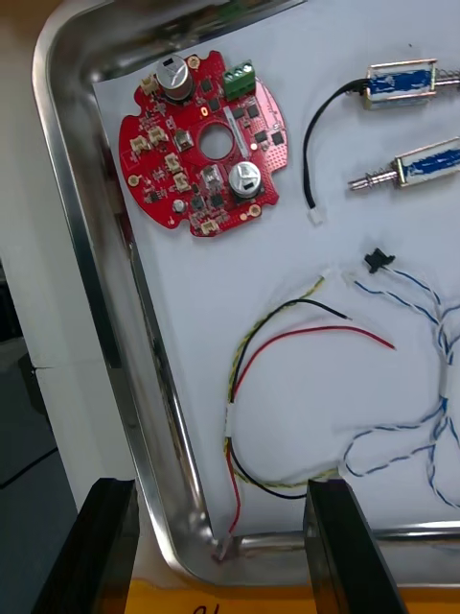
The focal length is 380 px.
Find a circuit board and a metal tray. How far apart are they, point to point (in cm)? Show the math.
Circuit board: at (162, 158), depth ≈ 20.4 cm
Metal tray: at (77, 45), depth ≈ 19.4 cm
Offset in the image plane ≈ 7.0 cm
Depth offset = 20.4 − 19.4 = 1.0 cm
Straight-line distance = √(offset in the image plane² + depth offset²) = √(7.0² + 1.0²) = 7.1 cm
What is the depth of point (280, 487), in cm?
24.1
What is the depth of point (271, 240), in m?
0.21
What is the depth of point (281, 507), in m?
0.24
